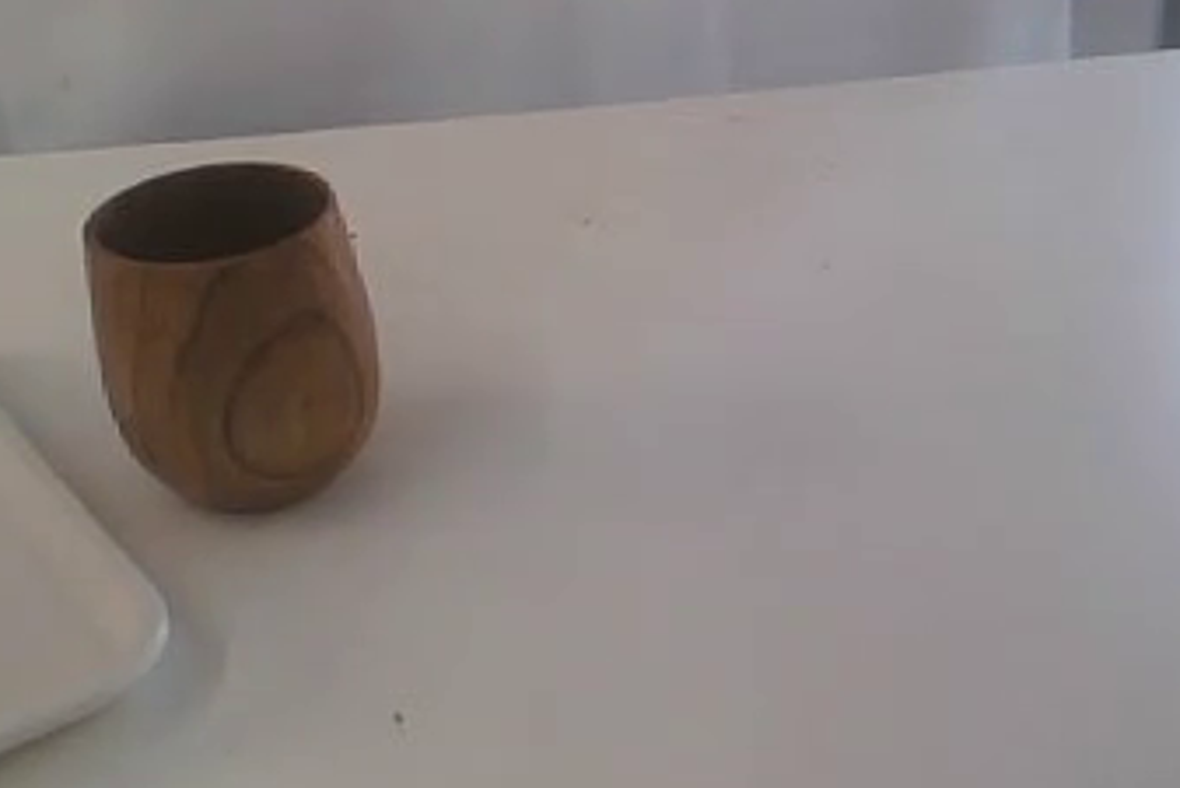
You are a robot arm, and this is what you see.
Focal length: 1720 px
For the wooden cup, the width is 3.1 inches.
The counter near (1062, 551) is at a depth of 17.4 inches.
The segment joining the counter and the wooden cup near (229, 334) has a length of 8.9 inches.
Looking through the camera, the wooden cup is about 18.4 inches away.
